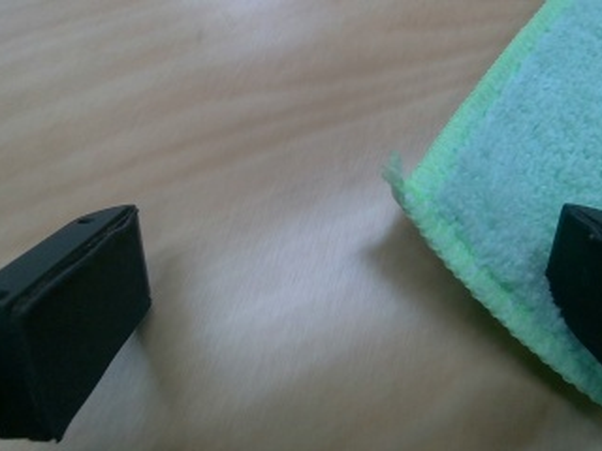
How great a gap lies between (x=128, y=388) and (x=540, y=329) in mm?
89

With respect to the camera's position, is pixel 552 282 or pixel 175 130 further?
pixel 175 130

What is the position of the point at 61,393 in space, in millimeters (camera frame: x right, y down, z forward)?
(-36, 25, 63)

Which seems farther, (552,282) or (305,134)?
(305,134)

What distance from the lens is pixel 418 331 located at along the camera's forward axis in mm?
93

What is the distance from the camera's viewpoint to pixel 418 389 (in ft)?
0.29

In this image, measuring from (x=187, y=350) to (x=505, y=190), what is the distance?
0.08 metres

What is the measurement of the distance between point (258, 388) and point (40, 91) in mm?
109

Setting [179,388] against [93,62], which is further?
[93,62]

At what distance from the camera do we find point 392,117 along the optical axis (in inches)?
4.59

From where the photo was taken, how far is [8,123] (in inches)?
4.81

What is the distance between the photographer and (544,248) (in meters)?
0.09

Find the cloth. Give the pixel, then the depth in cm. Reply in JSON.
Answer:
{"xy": [578, 121], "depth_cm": 10.0}

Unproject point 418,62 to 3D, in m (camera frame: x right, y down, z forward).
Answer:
(0.036, -0.050, 0.124)

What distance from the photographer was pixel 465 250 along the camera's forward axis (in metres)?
0.09

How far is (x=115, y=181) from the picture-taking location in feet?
0.37

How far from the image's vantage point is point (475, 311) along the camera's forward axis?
0.09m

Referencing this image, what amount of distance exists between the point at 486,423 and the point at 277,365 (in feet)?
0.15
